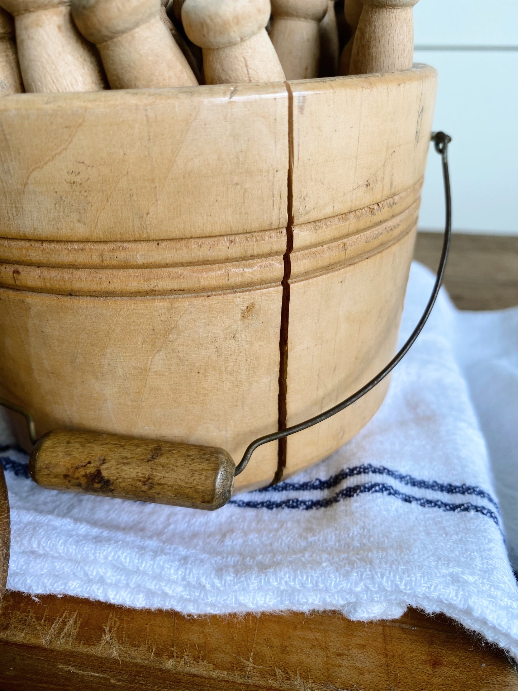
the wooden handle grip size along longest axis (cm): 5.5
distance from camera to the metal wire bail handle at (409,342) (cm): 27.1
